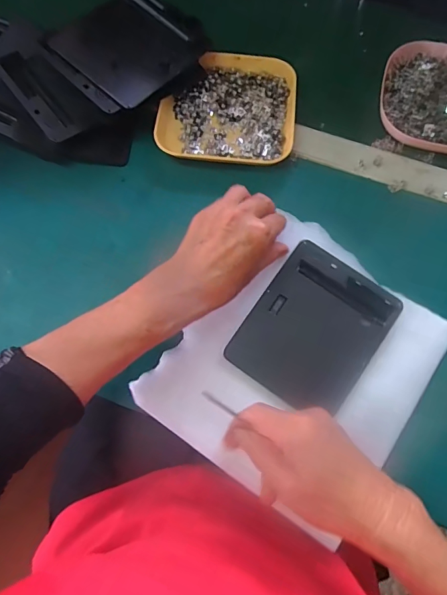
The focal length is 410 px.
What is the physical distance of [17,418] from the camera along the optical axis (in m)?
0.28

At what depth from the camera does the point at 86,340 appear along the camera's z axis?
30.8 cm

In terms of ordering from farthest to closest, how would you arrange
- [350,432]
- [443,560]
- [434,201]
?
1. [434,201]
2. [350,432]
3. [443,560]

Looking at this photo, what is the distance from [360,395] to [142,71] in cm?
38.2

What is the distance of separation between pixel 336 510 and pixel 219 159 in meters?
0.34

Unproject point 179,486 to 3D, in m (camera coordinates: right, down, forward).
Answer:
(-0.042, 0.183, 0.408)

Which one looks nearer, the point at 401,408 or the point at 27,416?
the point at 27,416

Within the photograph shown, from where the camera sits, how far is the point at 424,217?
41.6 centimetres

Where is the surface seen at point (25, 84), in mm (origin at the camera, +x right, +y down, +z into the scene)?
(-198, -213, 412)

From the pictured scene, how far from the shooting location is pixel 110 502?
1.350ft

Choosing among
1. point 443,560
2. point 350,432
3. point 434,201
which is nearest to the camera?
point 443,560

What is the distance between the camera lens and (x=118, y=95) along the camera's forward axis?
15.98 inches

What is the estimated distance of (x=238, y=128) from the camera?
443 mm

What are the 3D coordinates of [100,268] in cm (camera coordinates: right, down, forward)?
(-12.7, -3.1, 42.9)

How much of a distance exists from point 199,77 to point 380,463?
435 millimetres

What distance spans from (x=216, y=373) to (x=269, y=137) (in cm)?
25.7

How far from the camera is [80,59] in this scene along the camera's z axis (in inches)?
16.24

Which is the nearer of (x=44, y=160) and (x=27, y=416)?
(x=27, y=416)

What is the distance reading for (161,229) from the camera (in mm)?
436

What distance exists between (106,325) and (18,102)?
26.2 centimetres

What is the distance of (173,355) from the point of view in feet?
1.25

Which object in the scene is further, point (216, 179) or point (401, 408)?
point (216, 179)

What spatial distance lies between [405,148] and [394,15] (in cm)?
19.5
